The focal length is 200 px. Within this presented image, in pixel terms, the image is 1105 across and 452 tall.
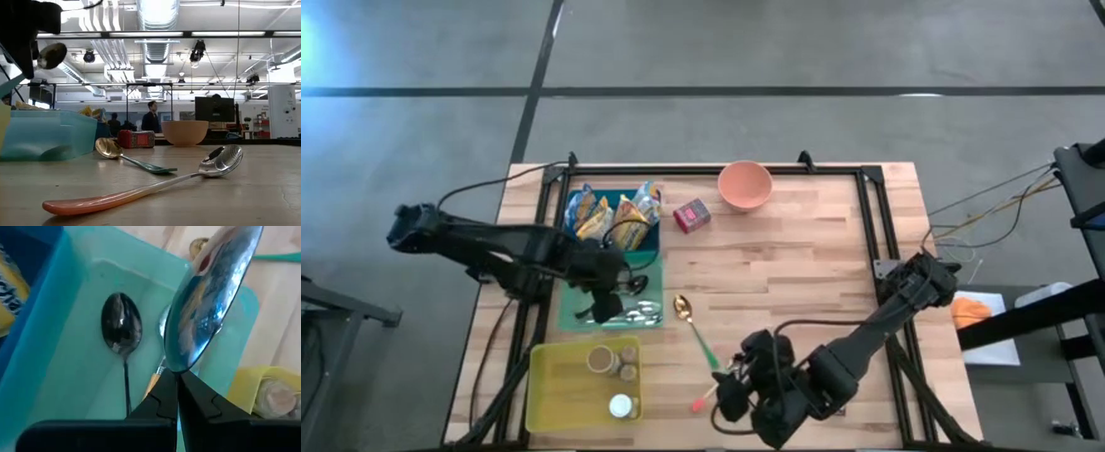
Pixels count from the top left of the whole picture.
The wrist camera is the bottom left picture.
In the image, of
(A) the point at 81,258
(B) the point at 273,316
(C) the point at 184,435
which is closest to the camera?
(C) the point at 184,435

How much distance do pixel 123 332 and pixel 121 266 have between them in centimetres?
7.9

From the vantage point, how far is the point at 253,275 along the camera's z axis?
25.7cm

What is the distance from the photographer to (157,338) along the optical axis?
241 mm

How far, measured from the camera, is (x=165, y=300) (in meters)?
0.24

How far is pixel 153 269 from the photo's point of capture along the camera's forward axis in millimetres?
222

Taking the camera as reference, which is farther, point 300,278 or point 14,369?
point 300,278

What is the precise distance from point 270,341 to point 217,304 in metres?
0.22

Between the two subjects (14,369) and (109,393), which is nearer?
(14,369)

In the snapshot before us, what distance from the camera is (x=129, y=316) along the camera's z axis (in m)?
0.22

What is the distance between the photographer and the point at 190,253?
245 millimetres

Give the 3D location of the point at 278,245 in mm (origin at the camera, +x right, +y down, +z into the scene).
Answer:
(169, -124, 261)

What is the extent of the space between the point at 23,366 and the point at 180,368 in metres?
0.16

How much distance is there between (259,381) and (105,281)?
198mm

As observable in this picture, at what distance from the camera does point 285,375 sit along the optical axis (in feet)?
0.65

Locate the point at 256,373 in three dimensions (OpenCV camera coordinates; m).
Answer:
(0.105, 0.035, 0.196)

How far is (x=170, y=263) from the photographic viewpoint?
0.649 ft
